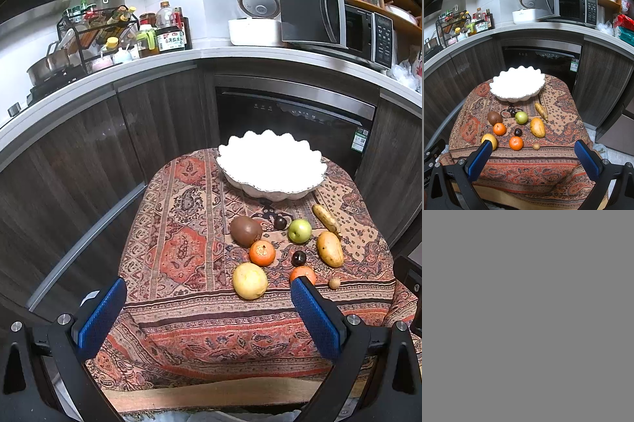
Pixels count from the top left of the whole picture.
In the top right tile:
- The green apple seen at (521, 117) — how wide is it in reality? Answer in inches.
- Looks like 2.0 in.
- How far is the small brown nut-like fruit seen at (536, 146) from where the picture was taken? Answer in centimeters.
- Maybe 30.2 cm.
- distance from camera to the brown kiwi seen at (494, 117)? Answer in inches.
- Estimated at 14.1 in.
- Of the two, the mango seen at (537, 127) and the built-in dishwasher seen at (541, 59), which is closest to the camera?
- The mango is nearer the lens.
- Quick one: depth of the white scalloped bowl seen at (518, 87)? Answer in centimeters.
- 52.8 cm, roughly.
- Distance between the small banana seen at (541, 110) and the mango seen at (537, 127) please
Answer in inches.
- About 3.1 in, straight-line.
